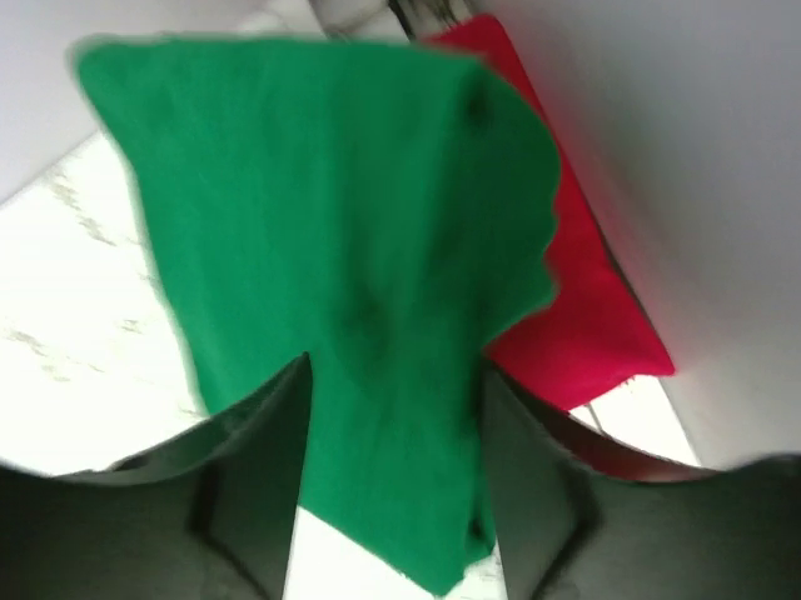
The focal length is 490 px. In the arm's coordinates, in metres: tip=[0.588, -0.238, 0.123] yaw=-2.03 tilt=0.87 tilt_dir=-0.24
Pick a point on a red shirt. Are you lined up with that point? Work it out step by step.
Red shirt: pixel (576, 300)
Going straight down, the gripper lands at: (445, 337)
Gap right in the image ≈ 0.061 m
Gap up in the image ≈ 0.019 m
Image right, in the arm's axes = (cos(yaw), sin(yaw)) = (cos(-2.03), sin(-2.03)) = (-0.443, -0.896)
Image up, in the arm's axes = (-sin(yaw), cos(yaw)) = (0.896, -0.443)
Move = gap right * image right + gap up * image up = 0.061 * (-0.443, -0.896) + 0.019 * (0.896, -0.443) = (-0.010, -0.063) m
Target = tip + move = (0.588, -0.238) + (-0.010, -0.063) = (0.578, -0.301) m
Distance to move = sqrt((-0.010)^2 + (-0.063)^2) = 0.064 m
Lined up (within 0.02 m)? 0.064 >= 0.02, so no
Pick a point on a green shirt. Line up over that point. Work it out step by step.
Green shirt: pixel (338, 213)
Going straight down, the gripper lands at: (445, 337)
Gap right in the image ≈ -0.023 m
Gap up in the image ≈ 0.050 m
Image right, in the arm's axes = (cos(yaw), sin(yaw)) = (cos(-2.03), sin(-2.03)) = (-0.443, -0.896)
Image up, in the arm's axes = (-sin(yaw), cos(yaw)) = (0.896, -0.443)
Move = gap right * image right + gap up * image up = -0.023 * (-0.443, -0.896) + 0.050 * (0.896, -0.443) = (0.055, -0.002) m
Target = tip + move = (0.588, -0.238) + (0.055, -0.002) = (0.643, -0.240) m
Distance to move = sqrt(0.055^2 + (-0.002)^2) = 0.055 m
Lined up before moving (within 0.02 m)? 0.055 >= 0.02, so no
